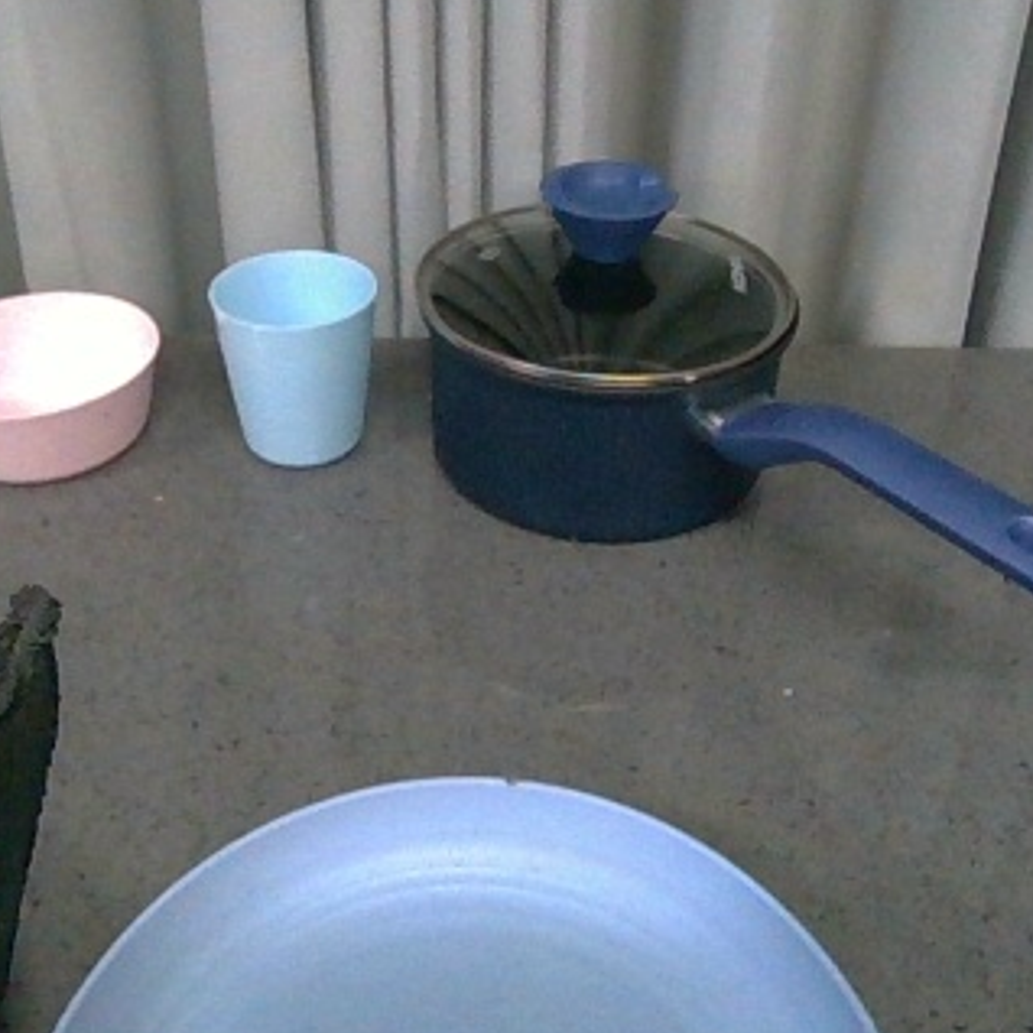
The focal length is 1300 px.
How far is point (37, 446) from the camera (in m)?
0.579
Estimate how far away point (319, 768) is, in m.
0.450
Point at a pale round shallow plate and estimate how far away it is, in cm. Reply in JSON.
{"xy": [420, 950], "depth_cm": 37.9}
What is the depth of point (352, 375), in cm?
59.6
